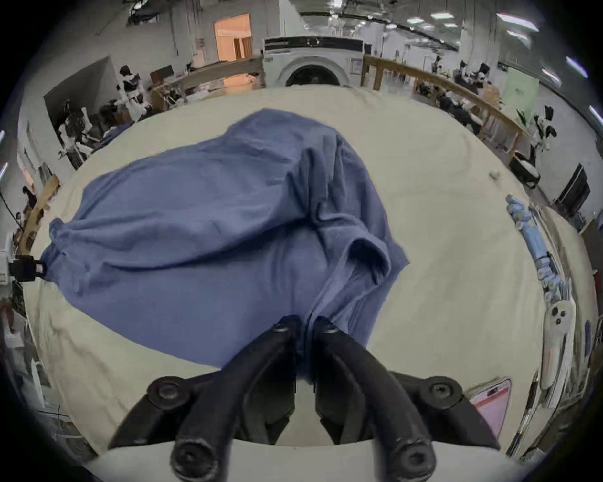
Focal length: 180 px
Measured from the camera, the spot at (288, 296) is 17.7 centimeters away.
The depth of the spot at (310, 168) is 20.4 centimeters.
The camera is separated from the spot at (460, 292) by 12.9 centimeters.
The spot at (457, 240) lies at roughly 15.9 centimeters from the camera.
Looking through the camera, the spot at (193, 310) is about 17.1 centimeters away.
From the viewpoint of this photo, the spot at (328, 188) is 21.3 centimeters away.
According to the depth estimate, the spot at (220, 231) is 19.5 centimeters from the camera.
